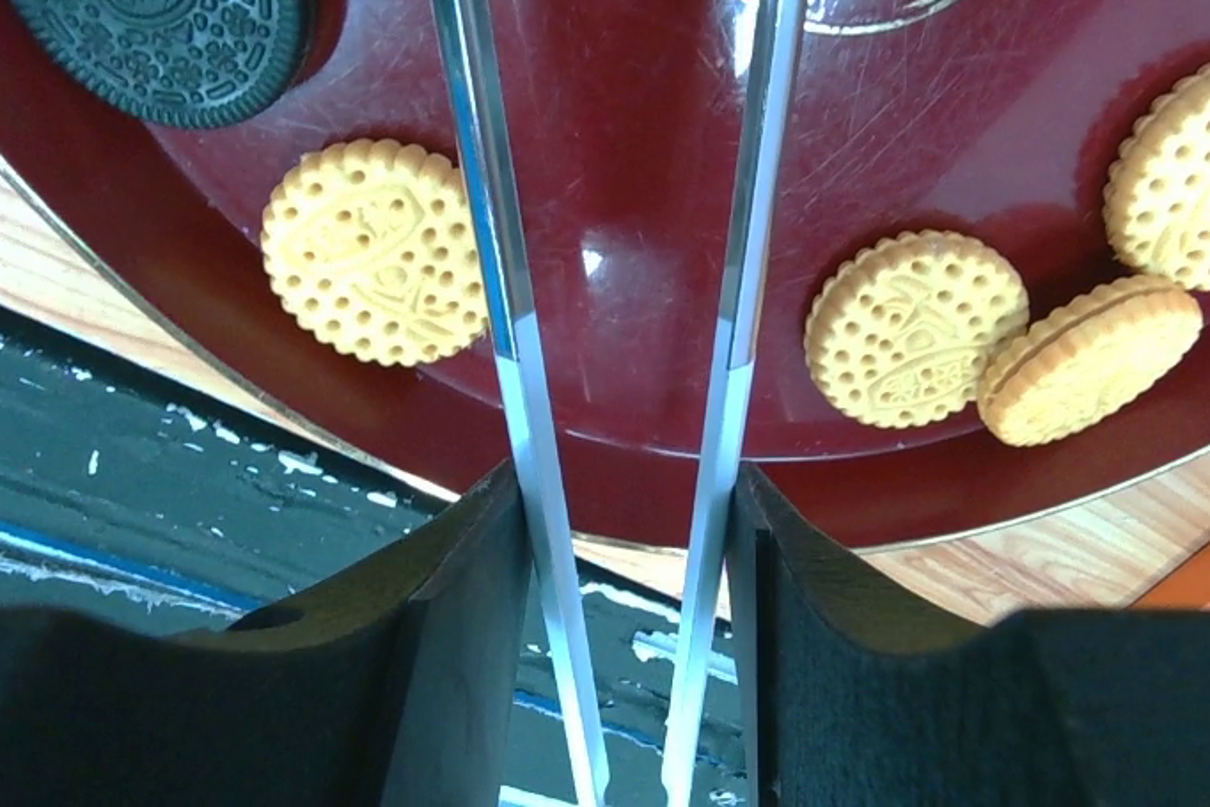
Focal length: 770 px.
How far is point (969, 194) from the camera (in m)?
0.159
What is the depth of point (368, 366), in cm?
16.7
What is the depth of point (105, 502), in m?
0.201
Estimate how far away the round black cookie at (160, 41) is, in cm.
11.9
